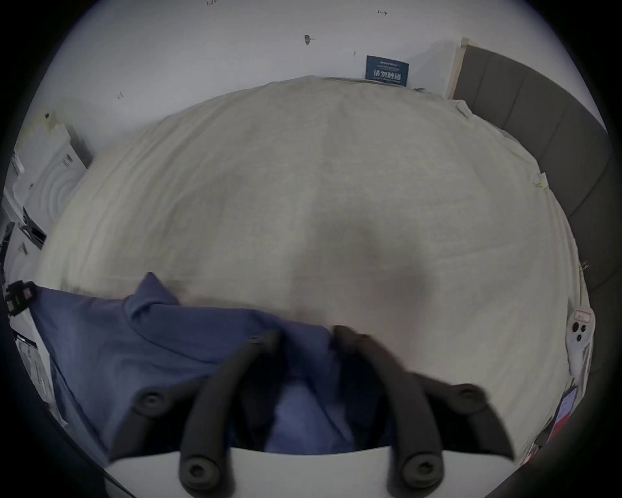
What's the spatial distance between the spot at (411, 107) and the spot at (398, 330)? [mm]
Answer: 441
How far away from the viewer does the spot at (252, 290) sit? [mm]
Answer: 127
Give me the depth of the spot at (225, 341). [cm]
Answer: 11.4
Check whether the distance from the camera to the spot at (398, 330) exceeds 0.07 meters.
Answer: Yep
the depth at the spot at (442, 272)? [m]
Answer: 0.121
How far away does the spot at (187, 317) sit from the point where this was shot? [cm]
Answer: 11.8
